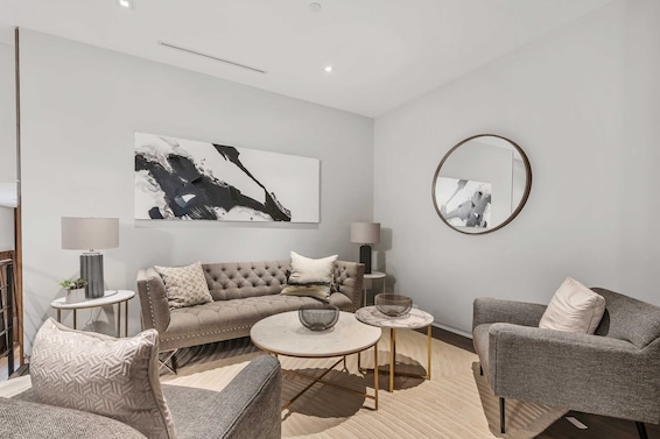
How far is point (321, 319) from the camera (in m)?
2.154
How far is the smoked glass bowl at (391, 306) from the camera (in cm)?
236.1
